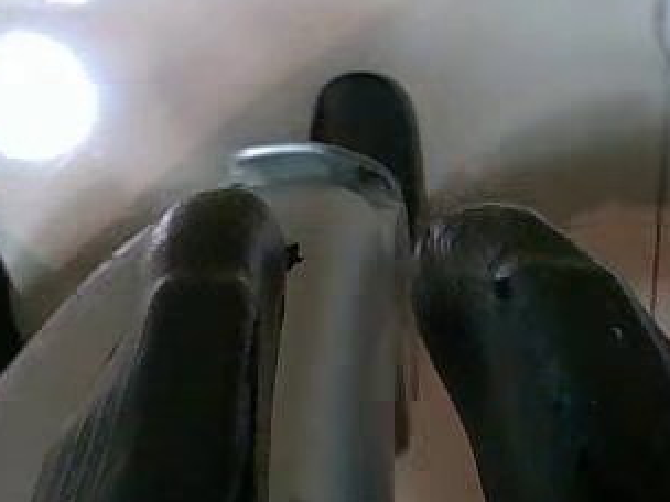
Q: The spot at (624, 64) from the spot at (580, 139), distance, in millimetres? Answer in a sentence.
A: The spot at (624, 64) and the spot at (580, 139) sit about 56 millimetres from each other.
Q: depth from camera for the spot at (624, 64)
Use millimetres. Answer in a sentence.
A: From where the picture was taken, the spot at (624, 64) is about 583 millimetres away.
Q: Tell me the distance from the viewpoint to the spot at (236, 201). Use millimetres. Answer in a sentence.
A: The z-distance from the camera to the spot at (236, 201) is 90 millimetres.
